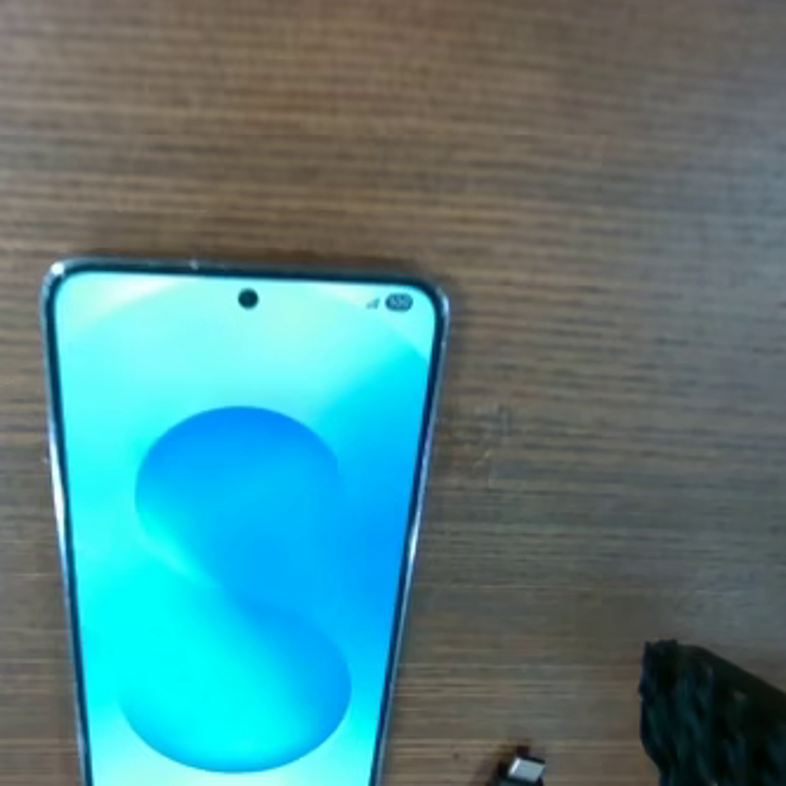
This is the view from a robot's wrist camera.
Lining my fingers up with the phone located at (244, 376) takes a sideways move of 0.9 centimetres left.
The gripper's remaining advance to be level with the phone is 5.7 centimetres.
